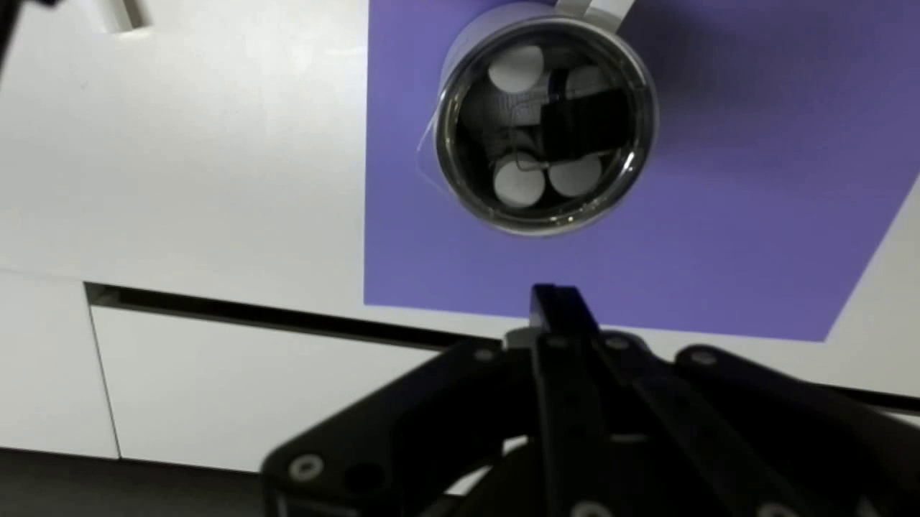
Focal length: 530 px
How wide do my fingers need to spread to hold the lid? 84 millimetres
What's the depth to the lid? 210 millimetres
